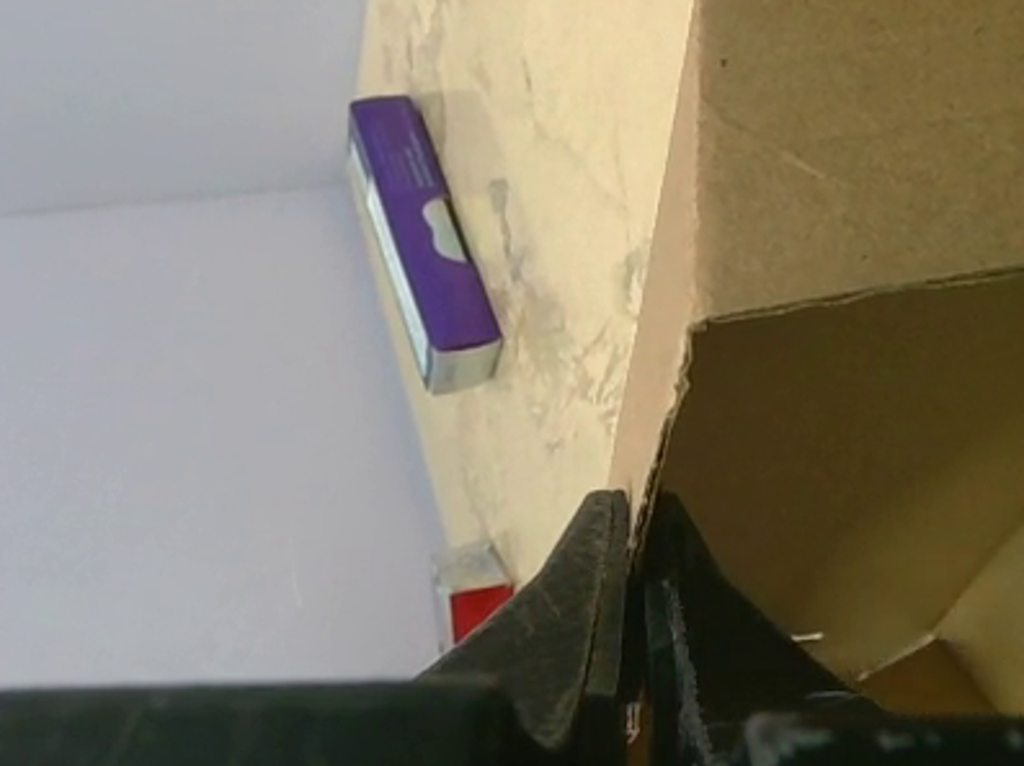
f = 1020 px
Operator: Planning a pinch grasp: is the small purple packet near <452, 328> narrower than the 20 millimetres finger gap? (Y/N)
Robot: N
